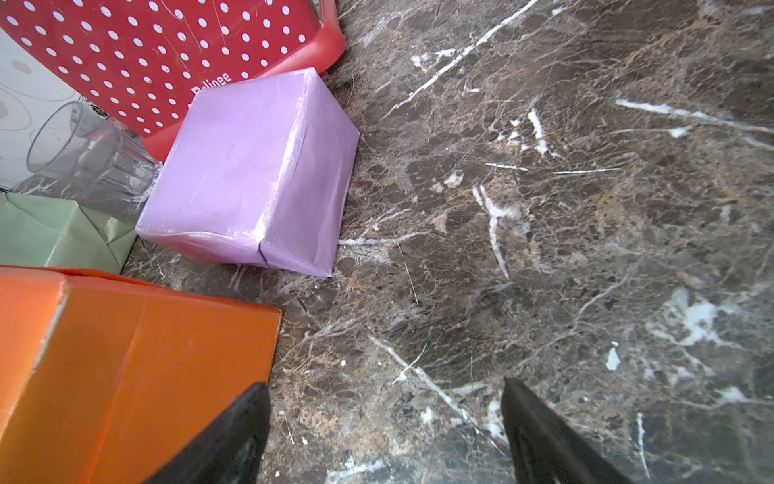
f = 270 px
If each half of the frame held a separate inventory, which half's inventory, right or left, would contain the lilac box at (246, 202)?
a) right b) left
b

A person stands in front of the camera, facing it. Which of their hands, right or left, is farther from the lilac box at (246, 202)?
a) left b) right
a

